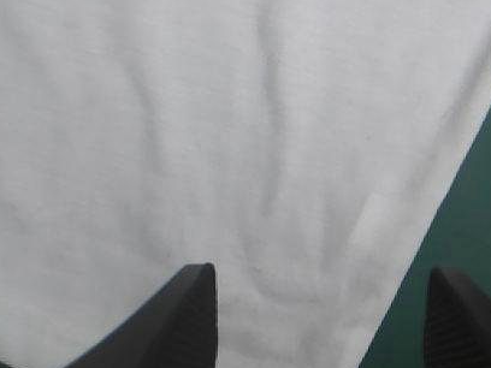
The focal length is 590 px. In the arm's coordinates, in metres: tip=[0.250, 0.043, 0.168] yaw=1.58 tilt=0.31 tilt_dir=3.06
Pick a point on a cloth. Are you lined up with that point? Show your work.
Cloth: pixel (246, 83)
Where the gripper would land: (310, 230)
Error right in the picture ≈ -0.024 m
Error up in the picture ≈ 0.050 m
Picture right, in the arm's axes = (cos(yaw), sin(yaw)) = (cos(1.58), sin(1.58)) = (-0.009, 1.000)
Picture up, in the arm's axes = (-sin(yaw), cos(yaw)) = (-1.000, -0.009)
Move = error right * picture right + error up * picture up = -0.024 * (-0.009, 1.000) + 0.050 * (-1.000, -0.009) = (-0.050, -0.024) m
New position = tip + move = (0.250, 0.043) + (-0.050, -0.024) = (0.200, 0.019) m
Distance to move = sqrt((-0.050)^2 + (-0.024)^2) = 0.055 m
Lined up (within 0.02 m)? 0.055 >= 0.02, so no
